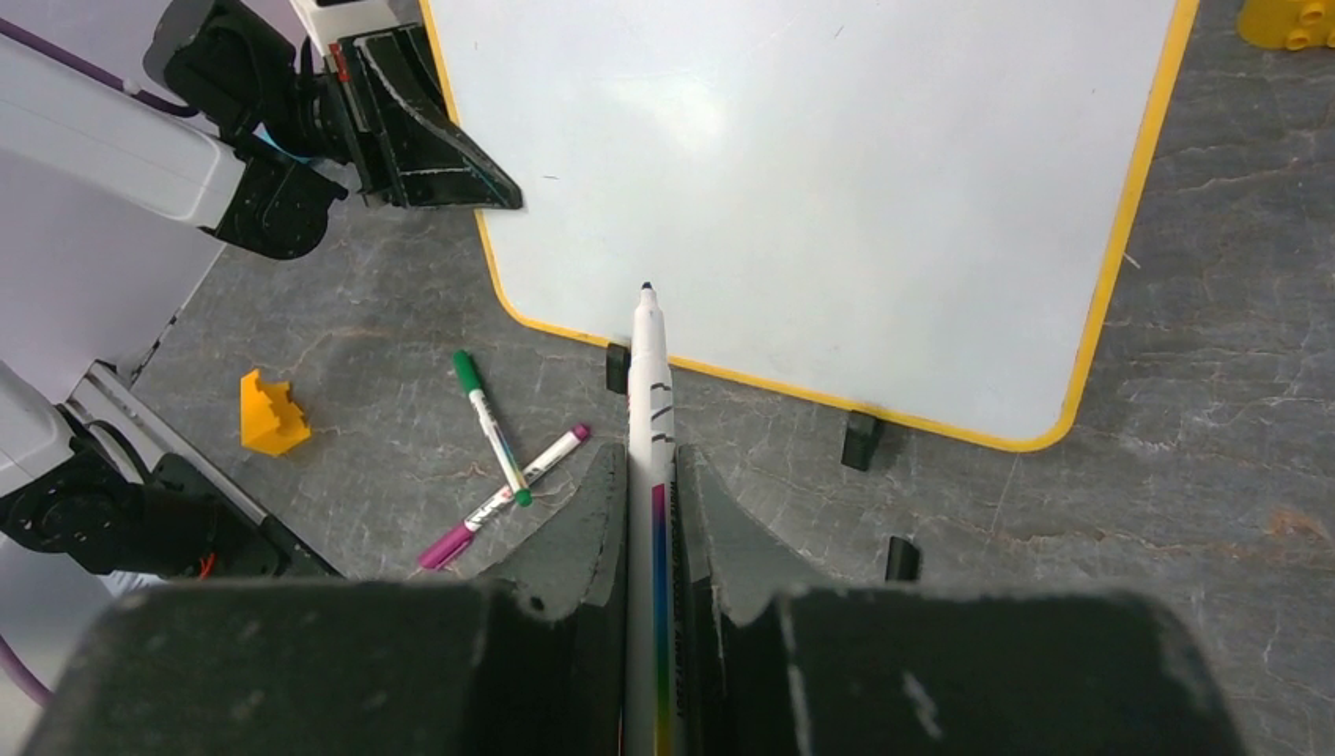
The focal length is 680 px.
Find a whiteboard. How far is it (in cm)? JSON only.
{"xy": [855, 166], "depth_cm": 30.2}
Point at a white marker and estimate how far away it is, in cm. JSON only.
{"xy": [650, 511], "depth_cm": 12.2}
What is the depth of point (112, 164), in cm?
37.9
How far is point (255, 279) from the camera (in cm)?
64.7
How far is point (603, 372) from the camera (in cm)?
45.0
